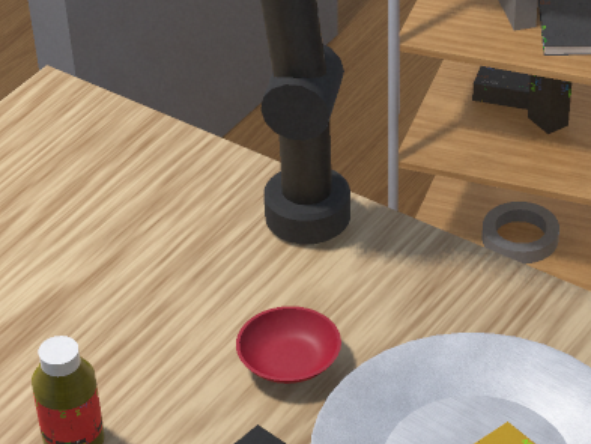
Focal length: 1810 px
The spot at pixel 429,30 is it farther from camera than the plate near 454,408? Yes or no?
yes
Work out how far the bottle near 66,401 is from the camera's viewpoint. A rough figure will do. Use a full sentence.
Seen from the camera, the bottle near 66,401 lies at a depth of 1.3 metres.
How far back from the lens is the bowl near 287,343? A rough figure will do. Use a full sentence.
From where the picture was taken, the bowl near 287,343 is about 1.5 metres away.
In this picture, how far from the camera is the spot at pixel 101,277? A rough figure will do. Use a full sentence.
The distance between the lens and the spot at pixel 101,277 is 1.5 metres.
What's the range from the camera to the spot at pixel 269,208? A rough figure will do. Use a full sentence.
From the look of it, the spot at pixel 269,208 is 1.6 metres from the camera.
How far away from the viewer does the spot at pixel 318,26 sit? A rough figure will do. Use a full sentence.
In camera coordinates, the spot at pixel 318,26 has a depth of 1.5 metres.
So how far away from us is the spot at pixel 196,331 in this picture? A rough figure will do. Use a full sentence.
The distance between the lens and the spot at pixel 196,331 is 1.5 metres.
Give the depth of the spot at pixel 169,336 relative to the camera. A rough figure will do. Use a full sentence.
From where the picture was taken, the spot at pixel 169,336 is about 1.5 metres away.
